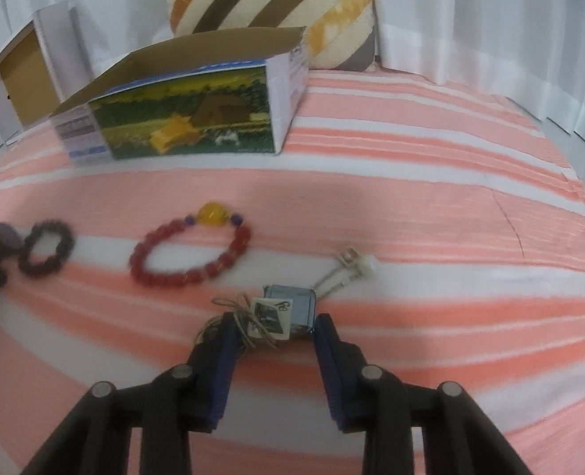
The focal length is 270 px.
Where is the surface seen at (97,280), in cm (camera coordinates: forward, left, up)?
(14.5, 12.9, -2.8)

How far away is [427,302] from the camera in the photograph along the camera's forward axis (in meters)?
0.130

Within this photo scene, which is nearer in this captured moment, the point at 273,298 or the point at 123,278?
the point at 273,298

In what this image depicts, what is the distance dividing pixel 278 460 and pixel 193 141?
0.776ft

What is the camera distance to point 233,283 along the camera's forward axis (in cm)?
14.3

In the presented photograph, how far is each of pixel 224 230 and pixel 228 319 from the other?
7.5 centimetres

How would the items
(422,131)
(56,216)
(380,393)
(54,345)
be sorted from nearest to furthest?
(380,393) < (54,345) < (56,216) < (422,131)

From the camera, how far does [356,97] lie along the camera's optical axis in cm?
31.7

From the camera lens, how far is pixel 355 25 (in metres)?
0.341

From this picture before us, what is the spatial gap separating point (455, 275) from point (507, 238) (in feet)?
0.228

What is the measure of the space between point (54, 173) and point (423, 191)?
16.64 inches

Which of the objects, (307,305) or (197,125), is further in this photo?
(197,125)

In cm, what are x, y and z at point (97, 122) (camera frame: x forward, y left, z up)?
(20.2, 19.2, 11.8)

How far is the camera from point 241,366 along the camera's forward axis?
0.372ft

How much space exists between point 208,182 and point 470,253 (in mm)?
196

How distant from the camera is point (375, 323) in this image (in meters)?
0.125

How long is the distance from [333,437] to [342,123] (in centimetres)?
26.9

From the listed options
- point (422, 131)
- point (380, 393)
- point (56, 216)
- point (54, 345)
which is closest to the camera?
point (380, 393)

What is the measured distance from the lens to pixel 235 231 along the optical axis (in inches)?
6.16

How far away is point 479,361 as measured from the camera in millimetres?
105

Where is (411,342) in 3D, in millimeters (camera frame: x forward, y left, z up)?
(117, -58, -50)

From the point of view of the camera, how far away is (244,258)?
0.154 meters

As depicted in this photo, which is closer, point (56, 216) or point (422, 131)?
point (56, 216)
